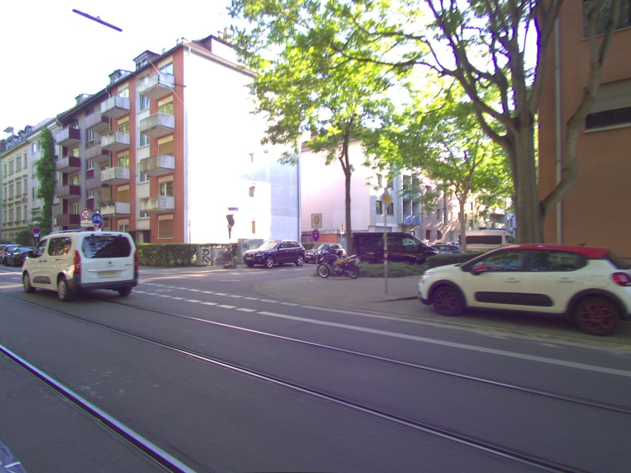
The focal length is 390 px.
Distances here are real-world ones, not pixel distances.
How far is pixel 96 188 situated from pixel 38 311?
2869 cm

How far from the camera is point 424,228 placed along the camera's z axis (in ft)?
163

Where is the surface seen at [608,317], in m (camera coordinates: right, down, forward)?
(4.79, 1.29, 6.77)

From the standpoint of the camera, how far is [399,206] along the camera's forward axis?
146ft

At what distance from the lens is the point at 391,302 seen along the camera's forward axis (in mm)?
10123

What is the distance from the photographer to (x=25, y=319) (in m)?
7.69

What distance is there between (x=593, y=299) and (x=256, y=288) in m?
9.63

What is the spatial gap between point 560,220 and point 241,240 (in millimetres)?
18094

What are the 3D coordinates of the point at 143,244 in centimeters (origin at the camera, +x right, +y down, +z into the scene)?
(-459, 22, 1022)

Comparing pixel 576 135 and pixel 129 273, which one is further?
pixel 576 135

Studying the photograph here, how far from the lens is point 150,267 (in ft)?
33.6

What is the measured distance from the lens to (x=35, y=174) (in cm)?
4127

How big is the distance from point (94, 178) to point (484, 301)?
3801 centimetres

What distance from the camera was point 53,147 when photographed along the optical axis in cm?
4218

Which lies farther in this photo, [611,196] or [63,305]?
[611,196]

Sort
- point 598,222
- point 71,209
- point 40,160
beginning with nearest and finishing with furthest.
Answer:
point 598,222
point 71,209
point 40,160

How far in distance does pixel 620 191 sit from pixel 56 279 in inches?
645

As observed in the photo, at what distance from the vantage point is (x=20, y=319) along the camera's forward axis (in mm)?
7507

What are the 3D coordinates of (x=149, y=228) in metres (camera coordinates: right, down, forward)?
(-12.53, -0.55, 28.93)

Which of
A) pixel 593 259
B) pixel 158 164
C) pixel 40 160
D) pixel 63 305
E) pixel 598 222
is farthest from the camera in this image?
pixel 40 160

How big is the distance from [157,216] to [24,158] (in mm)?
35106

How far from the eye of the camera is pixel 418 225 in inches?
1869
